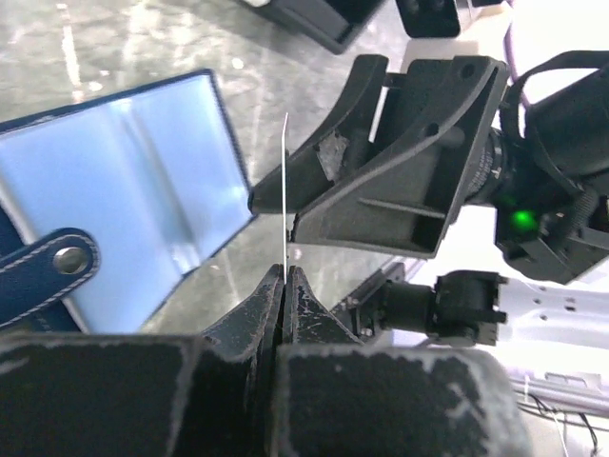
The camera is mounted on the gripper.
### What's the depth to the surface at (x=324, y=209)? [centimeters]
16.9 centimeters.

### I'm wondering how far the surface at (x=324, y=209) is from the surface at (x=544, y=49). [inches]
25.2 inches.

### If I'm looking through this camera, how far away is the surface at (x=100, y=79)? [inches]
6.8 inches.

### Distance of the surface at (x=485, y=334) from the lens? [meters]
0.410 meters.

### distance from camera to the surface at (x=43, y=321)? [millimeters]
140 millimeters.

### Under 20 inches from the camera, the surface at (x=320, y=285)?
Yes.

